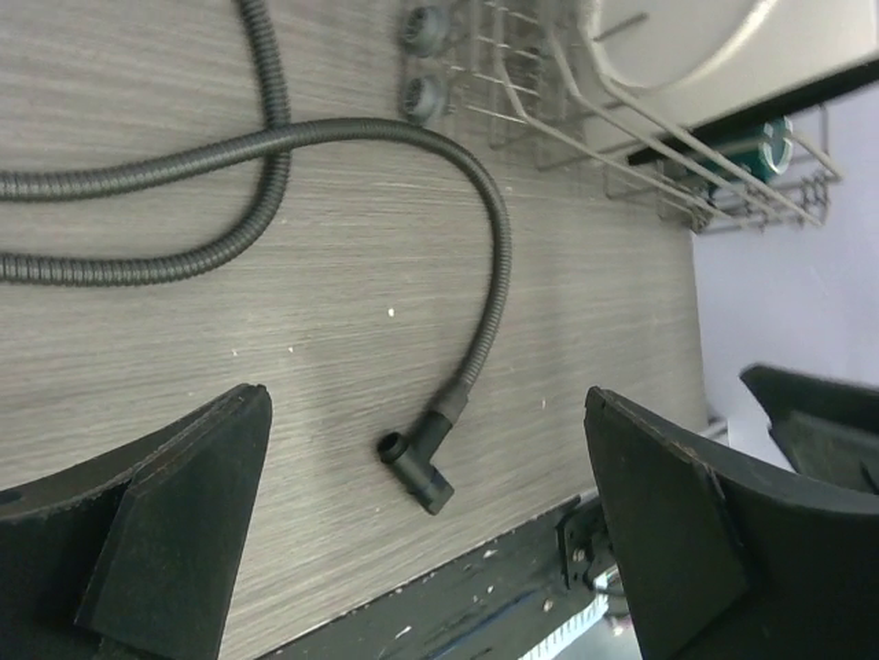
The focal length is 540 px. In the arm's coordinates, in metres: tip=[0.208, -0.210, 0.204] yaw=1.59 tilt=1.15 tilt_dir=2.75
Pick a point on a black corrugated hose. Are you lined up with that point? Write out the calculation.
Black corrugated hose: pixel (282, 136)
Where the gripper would land, going straight down: (196, 396)
Gap right in the picture ≈ 0.033 m
Gap up in the picture ≈ 0.147 m
Picture right, in the arm's axes = (cos(yaw), sin(yaw)) = (cos(1.59), sin(1.59)) = (-0.019, 1.000)
Picture up, in the arm's axes = (-sin(yaw), cos(yaw)) = (-1.000, -0.019)
Move = gap right × picture right + gap up × picture up = 0.033 × (-0.019, 1.000) + 0.147 × (-1.000, -0.019) = (-0.148, 0.030) m
Goal = tip + move = (0.208, -0.210) + (-0.148, 0.030) = (0.060, -0.180) m
Length of the move = √((-0.148)² + 0.030²) = 0.151 m
Lined up (within 0.02 m)? 0.151 ≥ 0.02, so no
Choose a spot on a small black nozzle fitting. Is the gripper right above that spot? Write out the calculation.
Small black nozzle fitting: pixel (407, 457)
Where the gripper would land, going straight down: (196, 396)
Gap right in the picture ≈ 0.127 m
Gap up in the picture ≈ -0.040 m
Picture right, in the arm's axes = (cos(yaw), sin(yaw)) = (cos(1.59), sin(1.59)) = (-0.019, 1.000)
Picture up, in the arm's axes = (-sin(yaw), cos(yaw)) = (-1.000, -0.019)
Move = gap right × picture right + gap up × picture up = 0.127 × (-0.019, 1.000) + (-0.040) × (-1.000, -0.019) = (0.038, 0.128) m
Goal = tip + move = (0.208, -0.210) + (0.038, 0.128) = (0.246, -0.082) m
Length of the move = √(0.038² + 0.128²) = 0.134 m
Lined up (within 0.02 m)? 0.134 ≥ 0.02, so no
